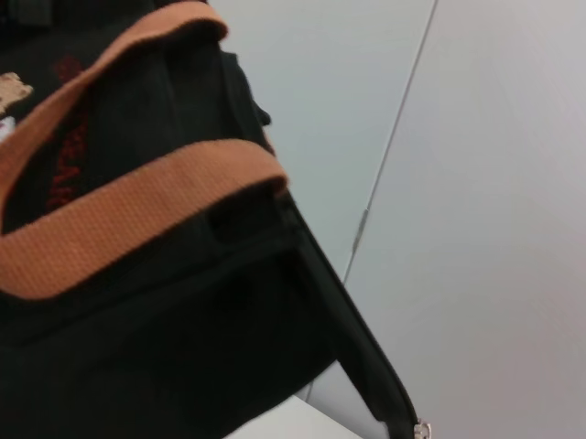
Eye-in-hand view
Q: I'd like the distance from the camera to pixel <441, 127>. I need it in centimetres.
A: 56.9
